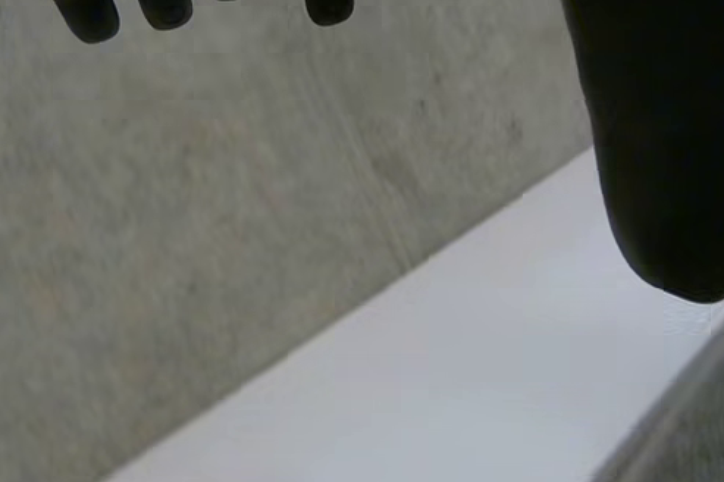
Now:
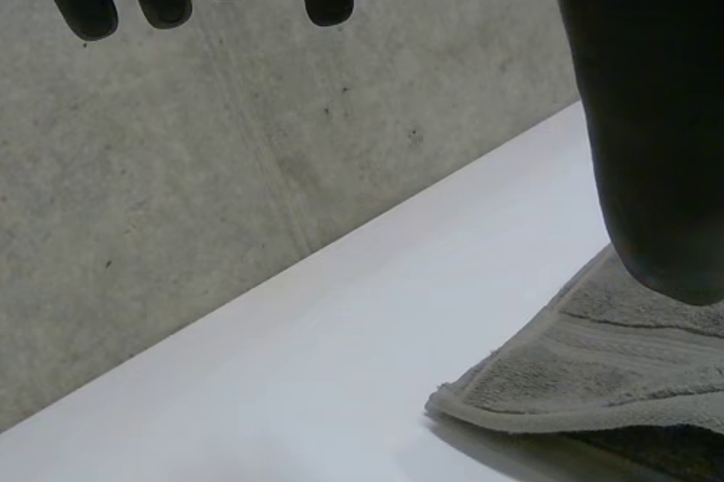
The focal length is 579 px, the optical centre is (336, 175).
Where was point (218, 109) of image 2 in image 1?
[305, 104]
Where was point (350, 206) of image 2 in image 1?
[451, 212]
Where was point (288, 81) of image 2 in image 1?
[379, 71]
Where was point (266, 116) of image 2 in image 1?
[357, 111]
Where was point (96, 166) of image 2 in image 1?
[173, 173]
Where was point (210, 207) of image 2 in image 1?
[302, 218]
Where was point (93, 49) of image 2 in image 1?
[166, 36]
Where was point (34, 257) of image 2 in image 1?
[107, 283]
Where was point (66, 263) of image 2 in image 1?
[144, 289]
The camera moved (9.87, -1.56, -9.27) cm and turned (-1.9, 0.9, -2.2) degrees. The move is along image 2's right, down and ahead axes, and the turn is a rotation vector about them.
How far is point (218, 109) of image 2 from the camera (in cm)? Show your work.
Same point in image 1: (305, 104)
Lens distortion: small
Without the rotation = (305, 104) rotated by (1.9, -0.9, 2.2) degrees = (299, 83)
Disparity in x = 299 − 218 = 81 px
Pixels from centre = 299 − 336 = -37 px
Depth = (focal length × move right − pixels from centre × move ahead) / disparity = (579 × 9.87 − (-37) × (-9.27)) / 81 = (5714.73 − 342.99) / 81 = 5371.74 / 81 = 66.3 cm
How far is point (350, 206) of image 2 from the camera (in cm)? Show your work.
Same point in image 1: (451, 212)
Lens distortion: small
Without the rotation = (451, 212) rotated by (1.9, -0.9, 2.2) degrees = (440, 197)
Disparity in x = 440 − 350 = 90 px
Pixels from centre = 440 − 336 = 104 px
Depth = (focal length × move right − pixels from centre × move ahead) / disparity = (579 × 9.87 − 104 × (-9.27)) / 90 = (5714.73 − (-964.08)) / 90 = 6678.81 / 90 = 74.2 cm
